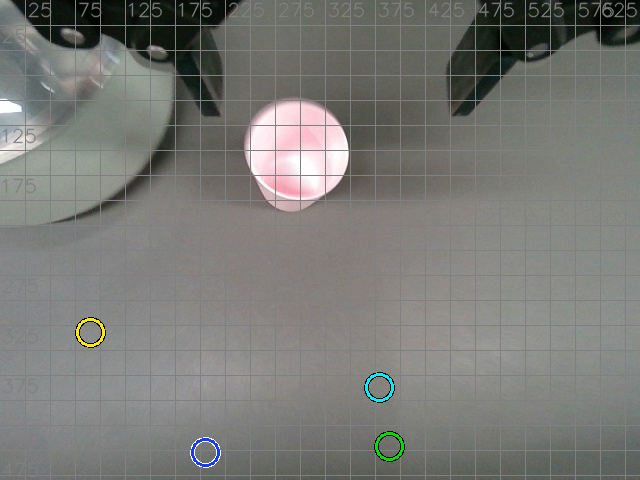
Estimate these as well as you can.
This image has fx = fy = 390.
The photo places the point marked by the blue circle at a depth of 322 millimeters.
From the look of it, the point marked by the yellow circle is 325 millimeters from the camera.
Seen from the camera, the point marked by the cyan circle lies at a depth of 346 millimeters.
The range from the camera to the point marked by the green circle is 340 millimeters.
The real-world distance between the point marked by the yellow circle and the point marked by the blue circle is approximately 140 millimeters.
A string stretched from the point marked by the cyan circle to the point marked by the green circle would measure 51 millimeters.
